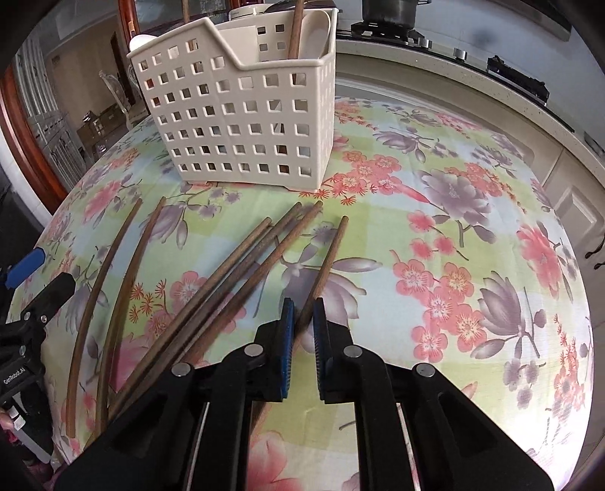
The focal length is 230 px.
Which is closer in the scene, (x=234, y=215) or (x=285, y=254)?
(x=285, y=254)

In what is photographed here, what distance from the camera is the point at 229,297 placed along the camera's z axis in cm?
14.0

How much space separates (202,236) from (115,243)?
10.5 cm

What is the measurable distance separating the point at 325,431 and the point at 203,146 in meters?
0.218

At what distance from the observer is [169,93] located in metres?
0.126

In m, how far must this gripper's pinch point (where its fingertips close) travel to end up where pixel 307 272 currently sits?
0.029

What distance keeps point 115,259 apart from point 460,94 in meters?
0.665

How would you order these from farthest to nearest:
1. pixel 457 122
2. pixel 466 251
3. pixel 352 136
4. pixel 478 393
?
pixel 457 122
pixel 352 136
pixel 466 251
pixel 478 393

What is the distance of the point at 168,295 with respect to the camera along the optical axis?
0.467 ft

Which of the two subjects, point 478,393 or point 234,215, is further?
point 234,215

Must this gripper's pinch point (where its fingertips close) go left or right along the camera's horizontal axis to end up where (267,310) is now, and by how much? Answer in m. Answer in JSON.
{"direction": "left", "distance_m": 0.023}

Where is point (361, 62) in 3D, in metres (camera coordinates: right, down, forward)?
(0.150, -0.490, 0.452)

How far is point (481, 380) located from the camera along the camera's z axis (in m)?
0.095

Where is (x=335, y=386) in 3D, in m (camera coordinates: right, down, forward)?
(0.010, 0.044, 0.066)

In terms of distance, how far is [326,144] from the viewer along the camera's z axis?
179mm

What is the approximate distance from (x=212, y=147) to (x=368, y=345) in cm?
18.2

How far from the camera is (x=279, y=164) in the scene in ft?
0.555

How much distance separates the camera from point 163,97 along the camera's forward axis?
127 millimetres

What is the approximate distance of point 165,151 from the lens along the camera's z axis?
0.269 meters

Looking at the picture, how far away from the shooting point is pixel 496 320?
11.6 centimetres

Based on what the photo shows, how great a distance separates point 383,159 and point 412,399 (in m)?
0.218

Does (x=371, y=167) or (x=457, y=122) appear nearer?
(x=371, y=167)

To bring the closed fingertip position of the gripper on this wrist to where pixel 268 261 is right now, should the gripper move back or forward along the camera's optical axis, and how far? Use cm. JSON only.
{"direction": "forward", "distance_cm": 1.9}

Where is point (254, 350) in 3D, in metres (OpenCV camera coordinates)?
(-0.018, 0.036, 0.076)

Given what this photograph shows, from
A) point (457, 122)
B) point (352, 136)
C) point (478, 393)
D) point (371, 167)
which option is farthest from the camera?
point (457, 122)

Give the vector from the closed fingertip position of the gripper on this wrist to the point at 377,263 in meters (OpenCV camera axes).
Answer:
(0.047, -0.028, 0.020)

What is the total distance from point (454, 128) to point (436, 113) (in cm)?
5.6
